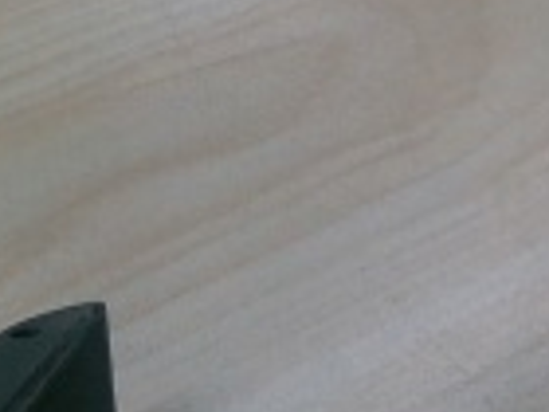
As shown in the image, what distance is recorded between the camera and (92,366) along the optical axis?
0.088 m

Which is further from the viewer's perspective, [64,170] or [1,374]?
[64,170]

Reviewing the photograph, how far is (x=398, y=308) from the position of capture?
0.122 meters

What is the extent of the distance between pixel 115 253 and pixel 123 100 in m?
0.028

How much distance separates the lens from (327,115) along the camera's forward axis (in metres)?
0.141

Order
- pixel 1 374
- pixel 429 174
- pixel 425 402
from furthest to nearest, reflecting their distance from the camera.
pixel 429 174, pixel 425 402, pixel 1 374

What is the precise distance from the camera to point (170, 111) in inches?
5.56

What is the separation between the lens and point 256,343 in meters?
0.119

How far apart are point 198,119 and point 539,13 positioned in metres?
0.064

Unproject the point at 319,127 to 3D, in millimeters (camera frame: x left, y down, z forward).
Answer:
(-8, -12, 140)

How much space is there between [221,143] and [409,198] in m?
0.031

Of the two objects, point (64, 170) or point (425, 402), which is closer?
point (425, 402)

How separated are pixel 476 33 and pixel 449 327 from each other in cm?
5.7

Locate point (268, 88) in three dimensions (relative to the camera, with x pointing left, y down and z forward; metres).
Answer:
(0.001, -0.019, 0.144)

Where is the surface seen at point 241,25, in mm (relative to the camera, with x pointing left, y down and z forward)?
(5, -31, 151)

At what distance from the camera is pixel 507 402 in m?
0.114

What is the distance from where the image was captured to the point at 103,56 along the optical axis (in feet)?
0.484

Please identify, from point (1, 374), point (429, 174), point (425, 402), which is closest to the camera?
point (1, 374)

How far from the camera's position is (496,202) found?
13.2 centimetres

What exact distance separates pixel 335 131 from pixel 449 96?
0.021 metres

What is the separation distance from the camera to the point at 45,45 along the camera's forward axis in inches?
5.86

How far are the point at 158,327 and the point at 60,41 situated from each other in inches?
2.22
